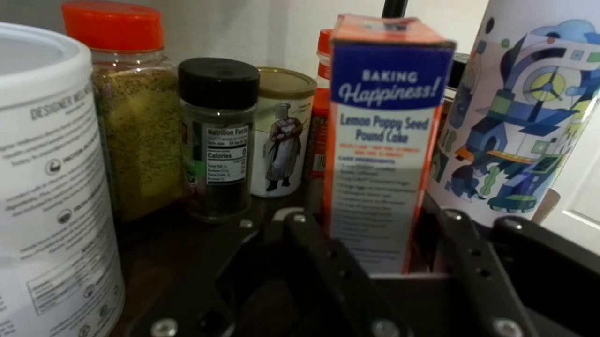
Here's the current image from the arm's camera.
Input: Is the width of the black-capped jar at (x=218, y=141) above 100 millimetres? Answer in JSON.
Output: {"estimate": false}
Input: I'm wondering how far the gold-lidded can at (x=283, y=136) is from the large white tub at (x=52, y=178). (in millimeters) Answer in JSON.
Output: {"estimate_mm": 180}
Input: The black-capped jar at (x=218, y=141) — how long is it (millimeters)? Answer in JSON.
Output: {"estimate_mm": 123}
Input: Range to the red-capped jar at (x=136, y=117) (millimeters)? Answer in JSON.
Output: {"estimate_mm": 225}
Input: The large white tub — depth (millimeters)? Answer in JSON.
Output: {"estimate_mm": 124}
